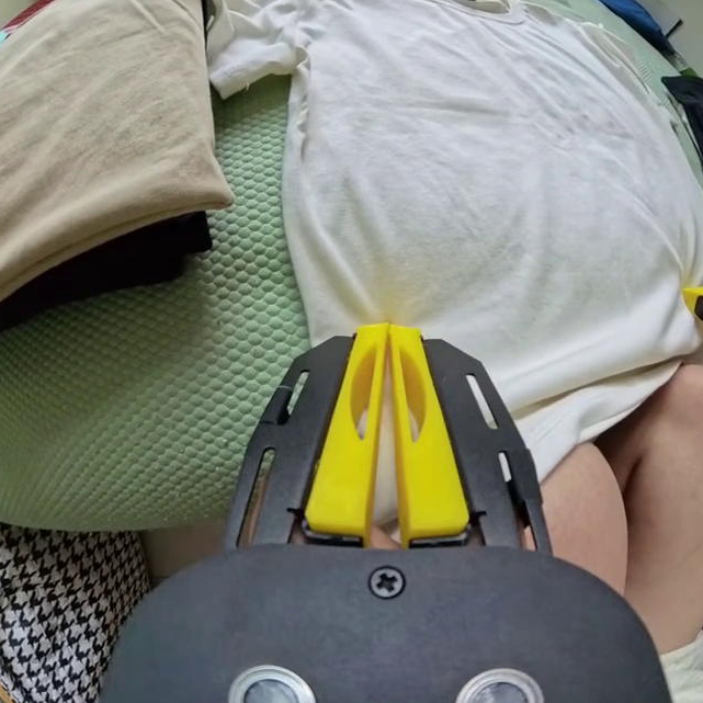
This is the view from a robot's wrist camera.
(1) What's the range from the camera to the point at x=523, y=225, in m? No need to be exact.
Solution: 0.16
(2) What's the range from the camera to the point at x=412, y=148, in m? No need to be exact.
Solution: 0.16
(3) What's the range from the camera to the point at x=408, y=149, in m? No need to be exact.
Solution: 0.16
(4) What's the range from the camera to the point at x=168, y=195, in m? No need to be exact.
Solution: 0.11
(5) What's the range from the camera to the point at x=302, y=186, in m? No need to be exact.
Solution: 0.15
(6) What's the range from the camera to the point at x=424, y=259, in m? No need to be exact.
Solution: 0.15
